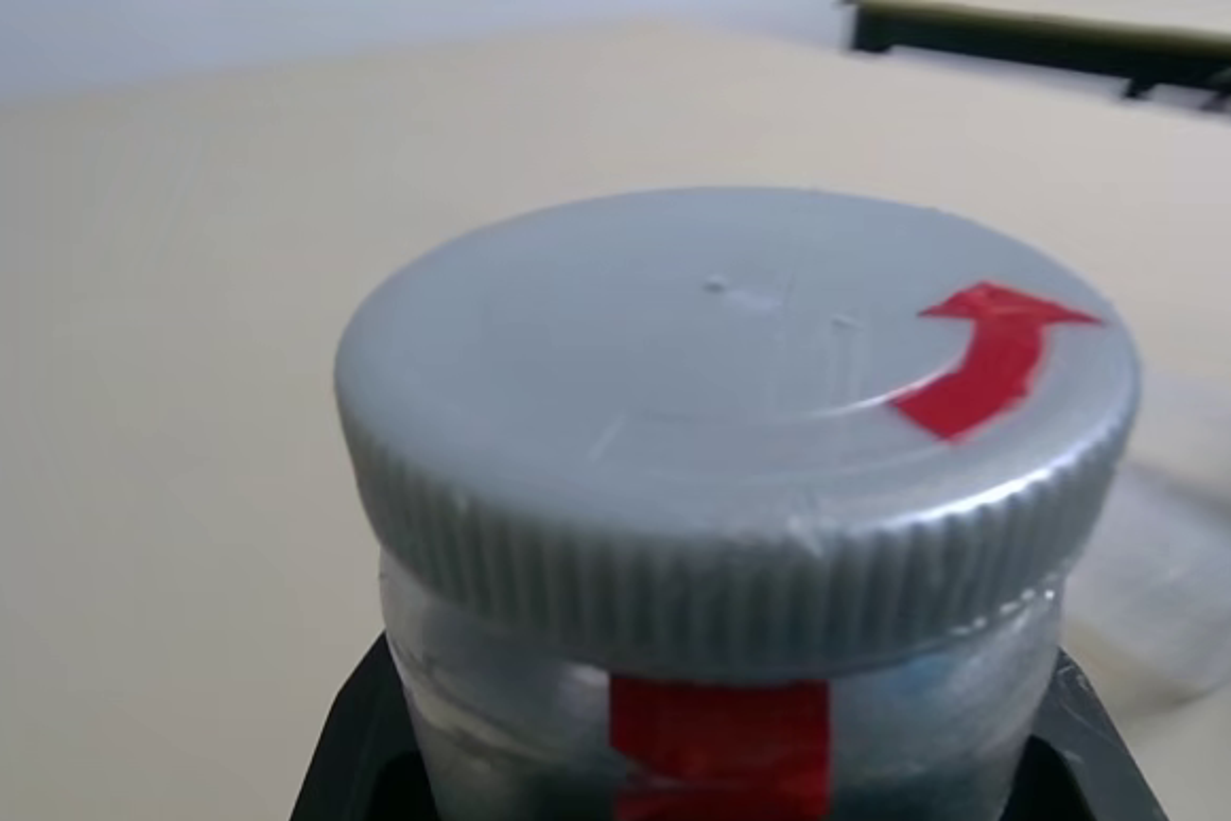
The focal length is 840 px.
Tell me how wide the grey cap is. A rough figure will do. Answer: Approx. 57mm
